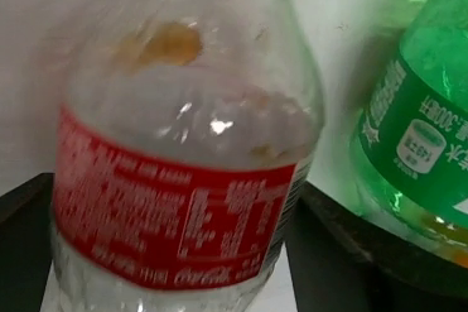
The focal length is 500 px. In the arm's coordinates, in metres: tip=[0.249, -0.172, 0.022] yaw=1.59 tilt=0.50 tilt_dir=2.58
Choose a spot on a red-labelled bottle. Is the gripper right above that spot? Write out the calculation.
Red-labelled bottle: pixel (178, 202)
Going straight down, the gripper lands at: (169, 186)
Offset right in the picture ≈ -0.007 m
Offset up in the picture ≈ 0.022 m (measured in the arm's xy plane; from this camera angle, the point appears below the landing spot)
Picture right, in the arm's axes = (cos(yaw), sin(yaw)) = (cos(1.59), sin(1.59)) = (-0.019, 1.000)
Picture up, in the arm's axes = (-sin(yaw), cos(yaw)) = (-1.000, -0.019)
Move = offset right × picture right + offset up × picture up = -0.007 × (-0.019, 1.000) + 0.022 × (-1.000, -0.019) = (-0.022, -0.007) m
New position = tip + move = (0.249, -0.172) + (-0.022, -0.007) = (0.227, -0.179) m
Length of the move = √((-0.022)² + (-0.007)²) = 0.023 m
Lined up (within 0.02 m)? 0.023 ≥ 0.02, so no
